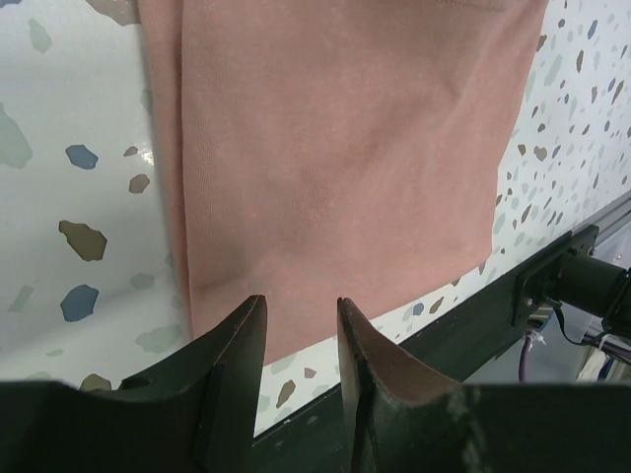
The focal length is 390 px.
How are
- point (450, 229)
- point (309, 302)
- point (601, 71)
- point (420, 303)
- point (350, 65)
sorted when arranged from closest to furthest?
point (350, 65) → point (309, 302) → point (450, 229) → point (420, 303) → point (601, 71)

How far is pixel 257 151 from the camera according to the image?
15.5cm

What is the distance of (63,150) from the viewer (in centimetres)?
12.7

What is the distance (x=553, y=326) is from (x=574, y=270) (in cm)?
16.0

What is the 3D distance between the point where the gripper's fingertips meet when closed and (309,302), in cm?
6.0

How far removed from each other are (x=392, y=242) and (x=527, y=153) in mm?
192

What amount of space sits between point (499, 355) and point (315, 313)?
341 millimetres

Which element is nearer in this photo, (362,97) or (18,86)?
(18,86)

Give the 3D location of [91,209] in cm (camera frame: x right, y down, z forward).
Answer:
(-8.4, -1.1, 13.8)

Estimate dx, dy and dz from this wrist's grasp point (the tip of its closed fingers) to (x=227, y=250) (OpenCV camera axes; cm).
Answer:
(-3.3, -2.0, 1.9)

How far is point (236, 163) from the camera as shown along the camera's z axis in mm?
152

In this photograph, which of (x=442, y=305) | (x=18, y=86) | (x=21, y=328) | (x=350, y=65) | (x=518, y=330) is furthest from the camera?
(x=518, y=330)

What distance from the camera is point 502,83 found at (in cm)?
23.7

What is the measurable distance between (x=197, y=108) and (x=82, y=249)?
68 millimetres

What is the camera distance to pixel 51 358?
14.8cm

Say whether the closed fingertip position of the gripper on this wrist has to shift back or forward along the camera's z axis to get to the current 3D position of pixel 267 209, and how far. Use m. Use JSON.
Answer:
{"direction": "forward", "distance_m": 0.023}

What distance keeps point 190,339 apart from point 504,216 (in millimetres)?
290

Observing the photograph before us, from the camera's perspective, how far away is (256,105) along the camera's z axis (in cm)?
14.9

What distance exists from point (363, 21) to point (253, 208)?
9.6 cm

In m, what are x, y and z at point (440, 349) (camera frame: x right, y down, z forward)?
(0.111, 0.103, 0.358)

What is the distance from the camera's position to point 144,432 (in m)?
0.048

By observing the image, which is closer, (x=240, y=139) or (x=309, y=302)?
(x=240, y=139)

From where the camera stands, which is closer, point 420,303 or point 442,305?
point 420,303

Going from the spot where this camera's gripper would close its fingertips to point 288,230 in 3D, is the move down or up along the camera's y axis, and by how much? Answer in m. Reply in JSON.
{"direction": "up", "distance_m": 0.029}

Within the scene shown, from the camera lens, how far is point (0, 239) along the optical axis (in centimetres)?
12.5

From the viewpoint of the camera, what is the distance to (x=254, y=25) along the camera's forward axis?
14.2 cm

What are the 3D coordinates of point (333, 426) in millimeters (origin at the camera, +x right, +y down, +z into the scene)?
(9, 140, 288)
